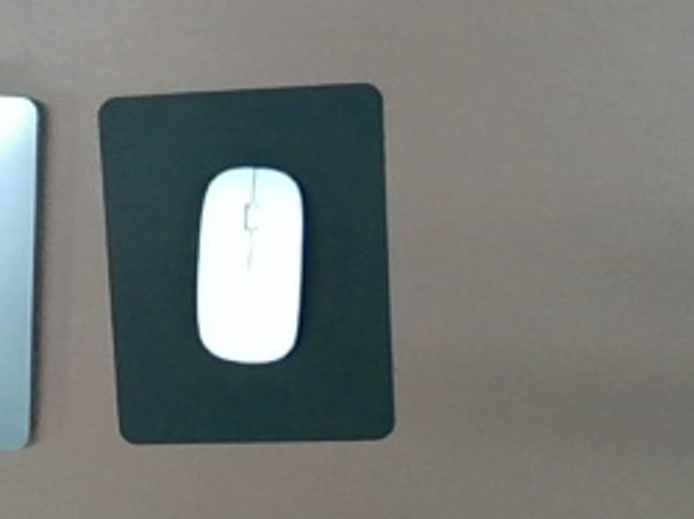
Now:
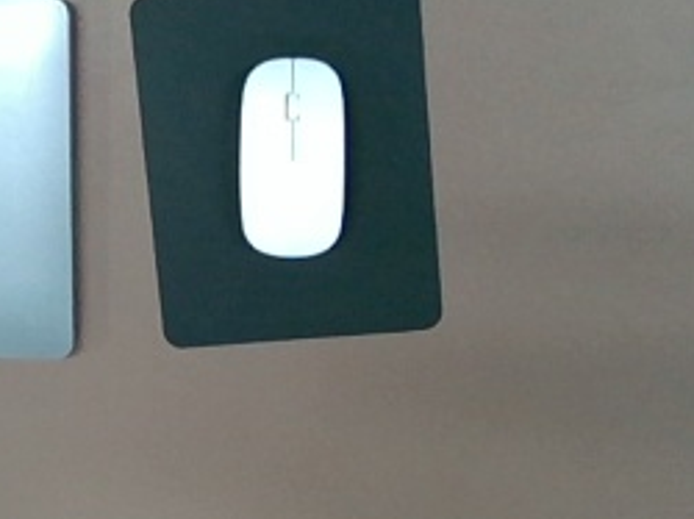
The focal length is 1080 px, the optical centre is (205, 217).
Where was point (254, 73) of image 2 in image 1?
[216, 181]
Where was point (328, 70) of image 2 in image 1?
[289, 182]
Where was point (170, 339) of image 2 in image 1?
[126, 436]
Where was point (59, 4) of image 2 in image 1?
[29, 104]
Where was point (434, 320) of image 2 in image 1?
[386, 432]
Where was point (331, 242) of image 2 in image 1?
[286, 350]
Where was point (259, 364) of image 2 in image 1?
[212, 465]
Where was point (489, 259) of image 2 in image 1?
[444, 373]
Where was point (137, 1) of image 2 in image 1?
[106, 103]
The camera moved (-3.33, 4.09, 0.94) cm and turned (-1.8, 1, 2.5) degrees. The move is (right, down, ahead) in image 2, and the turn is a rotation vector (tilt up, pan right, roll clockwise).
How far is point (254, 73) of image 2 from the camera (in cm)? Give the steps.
In image 1: (216, 181)
Lens distortion: small
Without the rotation = (216, 181) rotated by (1.8, -1, -2.5) degrees = (195, 147)
Disparity in y = 147 - 73 = 74 px
Pixels from centre = 147 - 217 = -70 px
Depth = (focal length × move down - pixels from centre × move ahead) / disparity = (1080 × 4.09 - (-70) × 0.94) / 74 = (4417.2 - (-65.8)) / 74 = 4483 / 74 = 60.6 cm
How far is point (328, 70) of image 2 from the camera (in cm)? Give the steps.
In image 1: (289, 182)
Lens distortion: small
Without the rotation = (289, 182) rotated by (1.8, -1, -2.5) degrees = (268, 145)
Disparity in y = 145 - 70 = 75 px
Pixels from centre = 145 - 217 = -72 px
Depth = (focal length × move down - pixels from centre × move ahead) / disparity = (1080 × 4.09 - (-72) × 0.94) / 75 = (4417.2 - (-67.68)) / 75 = 4484.88 / 75 = 59.8 cm
